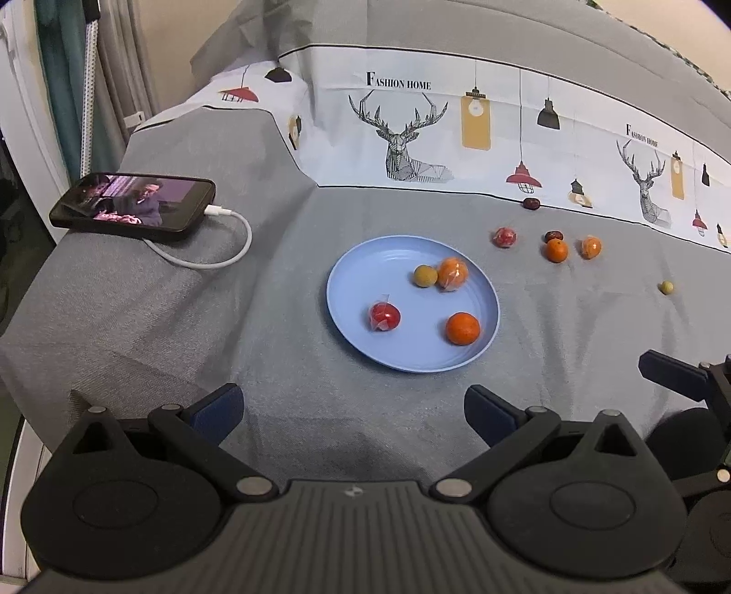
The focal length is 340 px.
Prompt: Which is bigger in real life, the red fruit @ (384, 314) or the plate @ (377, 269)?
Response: The plate

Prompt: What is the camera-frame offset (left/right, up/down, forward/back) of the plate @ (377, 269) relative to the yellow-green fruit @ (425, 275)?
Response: Left by 5.6 cm, up by 0.9 cm, forward by 1.8 cm

